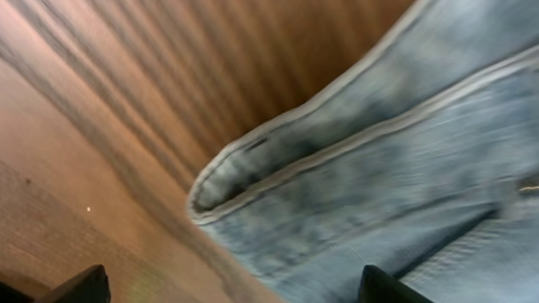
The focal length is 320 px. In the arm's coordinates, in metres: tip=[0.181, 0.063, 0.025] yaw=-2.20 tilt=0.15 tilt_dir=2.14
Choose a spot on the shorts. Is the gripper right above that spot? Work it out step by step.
Shorts: at (333, 189)
Going straight down, the gripper lands at: (239, 214)
Error right in the image ≈ 0.034 m
Error up in the image ≈ 0.011 m
Image right, in the arm's axes = (cos(yaw), sin(yaw)) = (cos(-2.20), sin(-2.20)) = (-0.589, -0.808)
Image up, in the arm's axes = (-sin(yaw), cos(yaw)) = (0.808, -0.589)
Move = error right × image right + error up × image up = 0.034 × (-0.589, -0.808) + 0.011 × (0.808, -0.589) = (-0.011, -0.034) m
Goal = tip + move = (0.181, 0.063) + (-0.011, -0.034) = (0.170, 0.029) m
Distance to move = √((-0.011)² + (-0.034)²) = 0.036 m
Lined up (within 0.02 m)? 0.036 ≥ 0.02, so no
